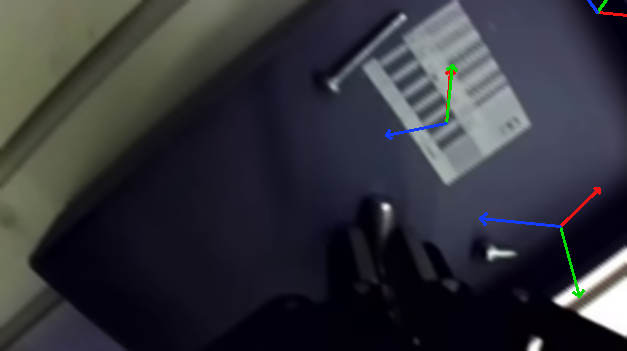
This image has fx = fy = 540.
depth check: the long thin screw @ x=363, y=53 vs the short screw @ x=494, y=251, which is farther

the short screw

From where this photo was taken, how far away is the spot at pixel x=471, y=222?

I'd say 7.2 inches.

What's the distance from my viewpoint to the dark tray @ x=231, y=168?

It's roughly 6.6 inches from the lens.

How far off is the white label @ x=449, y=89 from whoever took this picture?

Maybe 6.4 inches.

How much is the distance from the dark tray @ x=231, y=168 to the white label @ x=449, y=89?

It comes to 2.9 inches.

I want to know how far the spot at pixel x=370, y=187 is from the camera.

6.9 inches from the camera.

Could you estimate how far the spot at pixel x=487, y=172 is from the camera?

I'd estimate 6.9 inches.

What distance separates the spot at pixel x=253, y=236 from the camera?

Approximately 7.1 inches.

